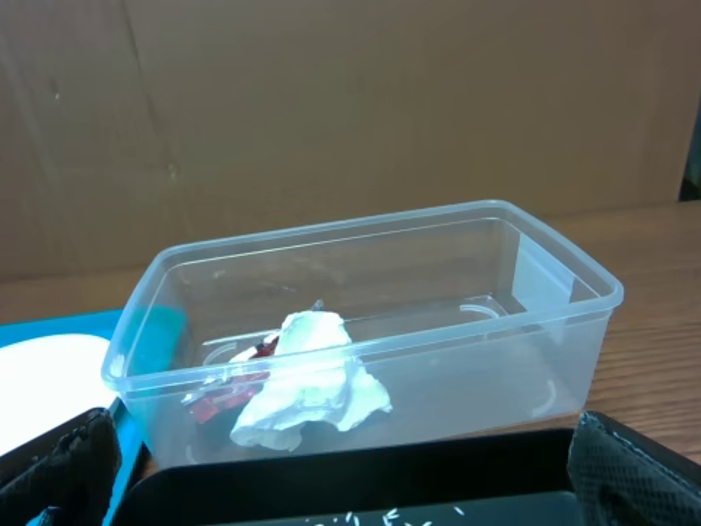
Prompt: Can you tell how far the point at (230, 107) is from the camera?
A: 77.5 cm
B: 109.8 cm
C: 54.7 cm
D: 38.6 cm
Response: C

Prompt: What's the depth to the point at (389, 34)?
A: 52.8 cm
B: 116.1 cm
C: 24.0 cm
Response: A

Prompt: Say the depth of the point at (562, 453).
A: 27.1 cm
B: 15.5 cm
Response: A

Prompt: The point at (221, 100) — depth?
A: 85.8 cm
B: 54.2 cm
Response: B

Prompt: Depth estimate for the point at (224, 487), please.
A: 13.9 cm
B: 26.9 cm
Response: B

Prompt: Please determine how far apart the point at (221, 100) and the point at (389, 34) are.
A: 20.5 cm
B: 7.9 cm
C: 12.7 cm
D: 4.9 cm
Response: A

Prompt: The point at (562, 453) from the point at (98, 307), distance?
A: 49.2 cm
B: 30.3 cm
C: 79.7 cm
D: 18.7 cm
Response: A

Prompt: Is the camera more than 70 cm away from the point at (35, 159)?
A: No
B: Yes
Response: A

